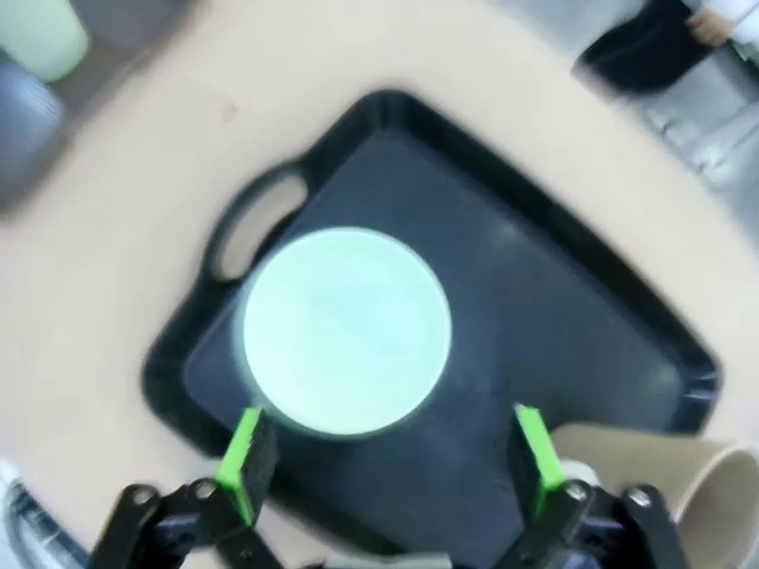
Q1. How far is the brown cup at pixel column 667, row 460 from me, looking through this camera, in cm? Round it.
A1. 16cm

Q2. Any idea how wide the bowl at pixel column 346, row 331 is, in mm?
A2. 116mm

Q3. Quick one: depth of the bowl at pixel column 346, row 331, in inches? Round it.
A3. 9in

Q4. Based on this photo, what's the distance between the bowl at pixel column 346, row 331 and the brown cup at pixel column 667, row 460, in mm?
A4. 183mm

